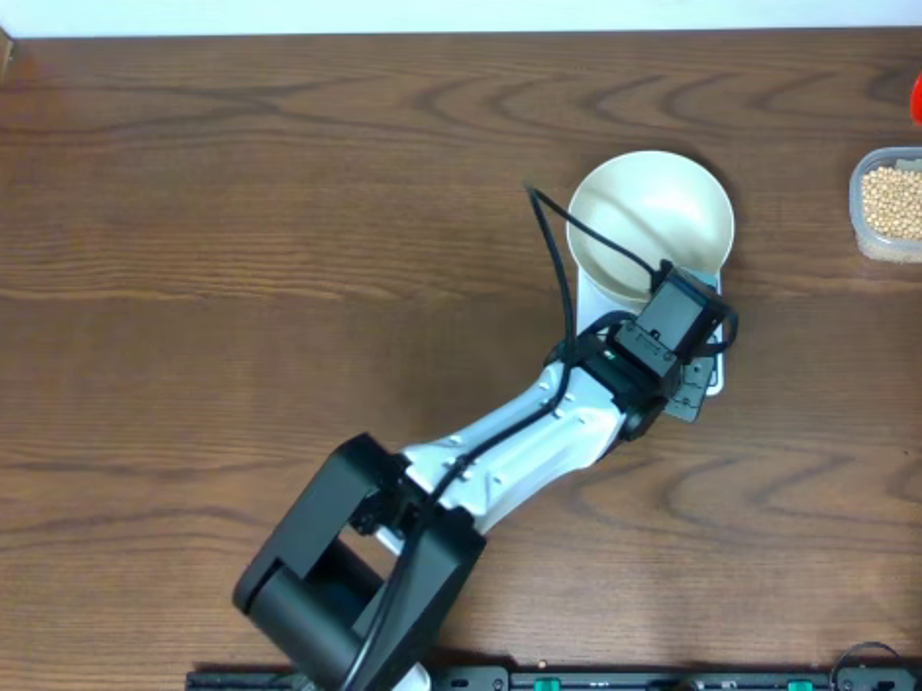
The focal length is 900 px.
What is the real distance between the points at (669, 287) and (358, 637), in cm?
33.6
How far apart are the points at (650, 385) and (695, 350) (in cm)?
7.8
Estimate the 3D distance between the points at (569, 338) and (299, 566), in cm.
26.8
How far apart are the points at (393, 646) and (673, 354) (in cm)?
31.1
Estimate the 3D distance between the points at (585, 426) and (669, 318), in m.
0.136
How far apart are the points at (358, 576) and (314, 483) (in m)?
0.057
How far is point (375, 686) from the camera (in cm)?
45.6
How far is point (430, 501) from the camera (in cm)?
46.4
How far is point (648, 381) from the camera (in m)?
0.635
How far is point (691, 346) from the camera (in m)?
0.690
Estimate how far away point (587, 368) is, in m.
0.615
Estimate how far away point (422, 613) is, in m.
0.437
